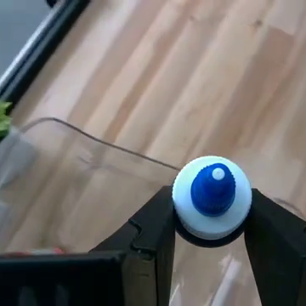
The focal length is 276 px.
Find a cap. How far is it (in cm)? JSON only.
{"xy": [183, 217], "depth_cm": 8.8}
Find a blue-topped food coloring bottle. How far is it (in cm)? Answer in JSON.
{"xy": [213, 194], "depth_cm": 8.0}
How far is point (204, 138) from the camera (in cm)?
33.3
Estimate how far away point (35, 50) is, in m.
0.36
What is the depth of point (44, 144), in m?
0.34
